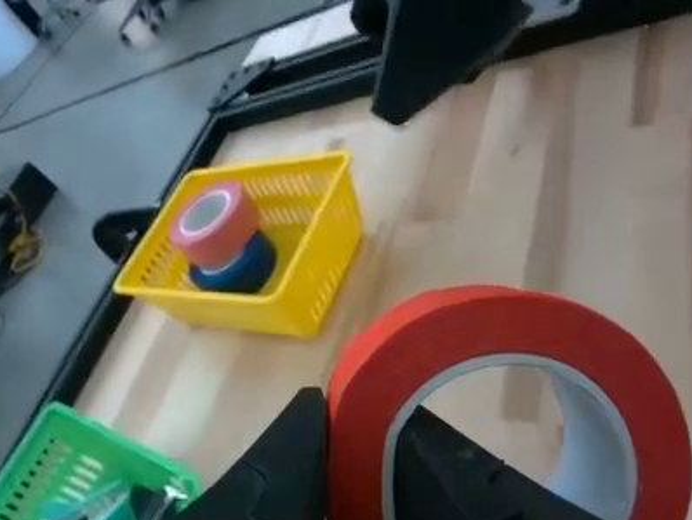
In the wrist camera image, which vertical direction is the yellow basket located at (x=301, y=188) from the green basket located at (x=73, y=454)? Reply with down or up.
up
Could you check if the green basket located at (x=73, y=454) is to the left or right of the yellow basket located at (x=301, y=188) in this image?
left
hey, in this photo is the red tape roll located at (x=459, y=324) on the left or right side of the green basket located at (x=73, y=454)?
right
